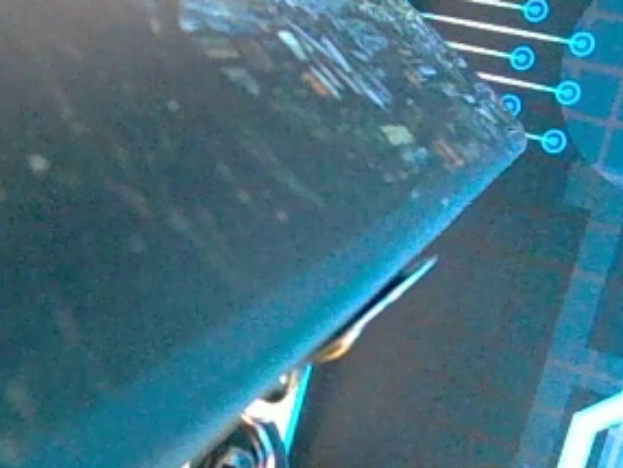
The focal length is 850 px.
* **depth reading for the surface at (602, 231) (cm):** 65.3
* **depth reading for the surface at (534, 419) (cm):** 66.9
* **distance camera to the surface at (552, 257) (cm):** 66.3
